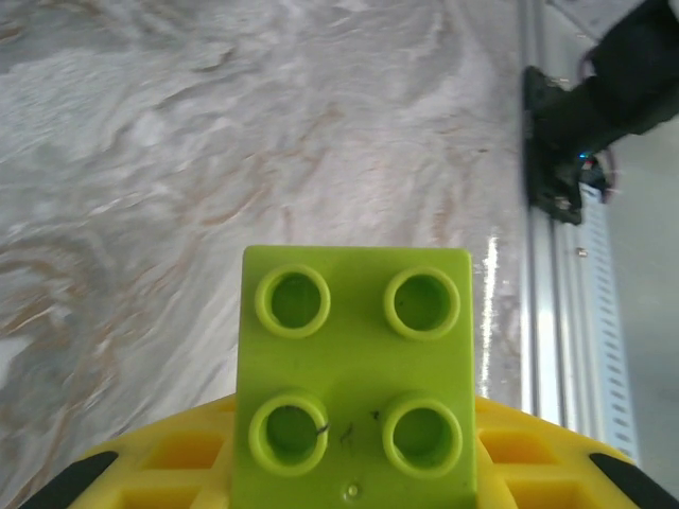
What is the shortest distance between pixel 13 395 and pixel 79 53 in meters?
0.177

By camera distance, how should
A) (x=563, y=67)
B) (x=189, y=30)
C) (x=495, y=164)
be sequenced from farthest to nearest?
1. (x=563, y=67)
2. (x=495, y=164)
3. (x=189, y=30)

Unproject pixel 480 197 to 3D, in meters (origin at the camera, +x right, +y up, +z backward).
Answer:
(0.114, 0.049, -0.352)

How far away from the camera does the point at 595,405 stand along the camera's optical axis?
0.327m

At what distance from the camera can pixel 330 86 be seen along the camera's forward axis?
31.2cm

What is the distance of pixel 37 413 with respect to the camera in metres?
0.162

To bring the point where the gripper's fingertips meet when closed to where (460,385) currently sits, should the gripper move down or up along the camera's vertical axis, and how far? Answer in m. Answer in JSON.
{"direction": "up", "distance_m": 0.018}

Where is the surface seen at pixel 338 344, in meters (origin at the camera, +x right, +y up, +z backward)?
(-0.001, -0.011, -0.054)

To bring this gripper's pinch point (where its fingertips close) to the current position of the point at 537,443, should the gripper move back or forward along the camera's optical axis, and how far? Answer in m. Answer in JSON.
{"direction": "back", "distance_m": 0.028}

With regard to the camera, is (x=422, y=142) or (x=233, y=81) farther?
(x=422, y=142)

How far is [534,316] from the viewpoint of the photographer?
33.0cm

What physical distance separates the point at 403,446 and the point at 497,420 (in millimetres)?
27

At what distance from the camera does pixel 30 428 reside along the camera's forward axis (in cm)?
15.9

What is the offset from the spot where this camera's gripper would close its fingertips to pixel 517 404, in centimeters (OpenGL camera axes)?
(11.9, -6.9, -19.5)

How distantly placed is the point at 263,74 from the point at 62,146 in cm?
13.6

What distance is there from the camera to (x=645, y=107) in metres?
0.337

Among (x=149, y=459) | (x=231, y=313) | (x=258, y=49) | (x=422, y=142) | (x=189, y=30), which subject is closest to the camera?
(x=149, y=459)

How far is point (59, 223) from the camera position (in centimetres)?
19.0

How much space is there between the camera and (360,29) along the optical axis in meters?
0.356

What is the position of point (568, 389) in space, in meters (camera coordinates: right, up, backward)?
(0.173, -0.104, -0.319)

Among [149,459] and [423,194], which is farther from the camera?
[423,194]

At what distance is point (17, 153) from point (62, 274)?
0.205ft

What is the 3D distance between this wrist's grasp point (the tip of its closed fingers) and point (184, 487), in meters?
0.044

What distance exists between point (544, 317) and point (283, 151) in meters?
0.243

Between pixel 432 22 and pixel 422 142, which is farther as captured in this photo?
pixel 432 22

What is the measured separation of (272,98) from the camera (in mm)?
280

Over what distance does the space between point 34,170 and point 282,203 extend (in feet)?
0.406
